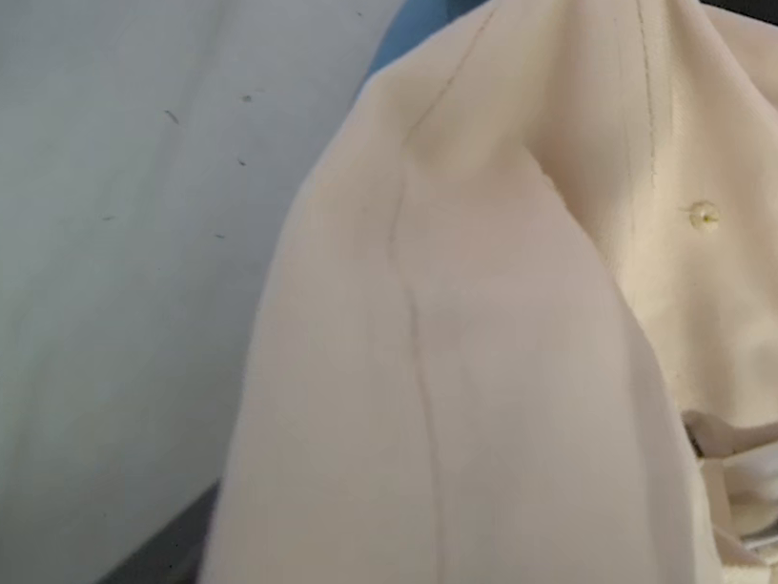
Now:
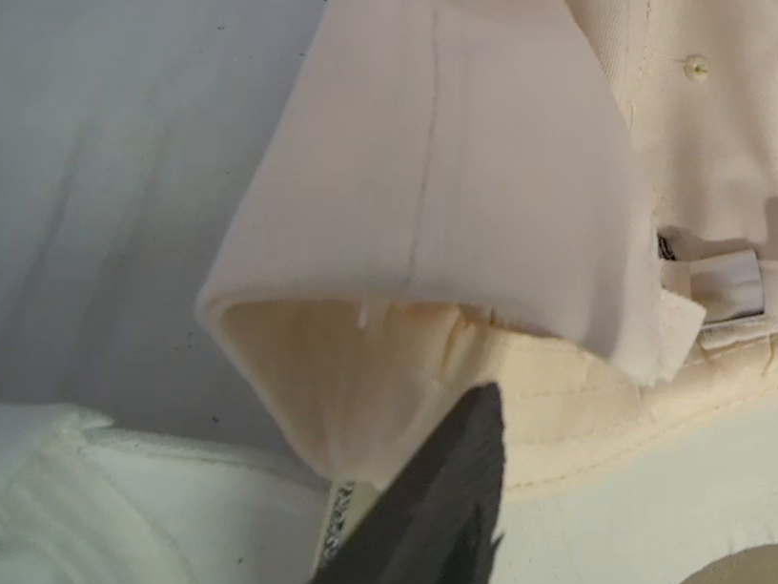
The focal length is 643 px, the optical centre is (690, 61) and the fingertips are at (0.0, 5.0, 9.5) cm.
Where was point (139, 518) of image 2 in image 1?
out of view
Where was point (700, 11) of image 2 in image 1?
[706, 155]
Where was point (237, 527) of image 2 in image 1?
out of view
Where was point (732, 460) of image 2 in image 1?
out of view
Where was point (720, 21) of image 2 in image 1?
[733, 168]
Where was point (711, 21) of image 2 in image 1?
[721, 166]
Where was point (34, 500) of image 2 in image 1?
out of view
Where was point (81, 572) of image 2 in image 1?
out of view
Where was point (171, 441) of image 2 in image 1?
out of view
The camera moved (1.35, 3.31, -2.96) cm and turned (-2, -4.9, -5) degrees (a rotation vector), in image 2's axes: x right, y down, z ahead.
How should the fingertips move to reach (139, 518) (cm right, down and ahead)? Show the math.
In image 1: out of view, so can't triangulate
Depth: about 15.8 cm
Right of the camera: about -13.6 cm
Down from the camera: about 10.6 cm
From the fingertips = (right, down, depth) - fingertips = (-13.6, 10.6, 15.8) - (0.0, 5.0, 9.5) = (-13.6, 5.6, 6.3) cm
Would the fingertips close on that exact spot? no
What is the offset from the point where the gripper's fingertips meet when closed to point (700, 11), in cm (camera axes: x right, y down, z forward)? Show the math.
In image 1: (706, 155)
Lens distortion: small
Without the rotation = (706, 155) rotated by (2, 4.9, 5) degrees = (754, 136)
Shift in y = 136 - 11 = 125 px
Pixels from centre = 136 - 61 = 75 px
Depth = (focal length * move down - pixels from centre * move ahead) / shift = (643 * 3.31 - 75 * (-2.96)) / 125 = (2128.33 - (-222)) / 125 = 2350.33 / 125 = 18.8 cm
Right of the camera: about 0.3 cm
Down from the camera: about -1.3 cm
From the fingertips = (right, down, depth) - fingertips = (0.3, -1.3, 18.8) - (0.0, 5.0, 9.5) = (0.3, -6.3, 9.3) cm
Would the fingertips close on that exact spot? no
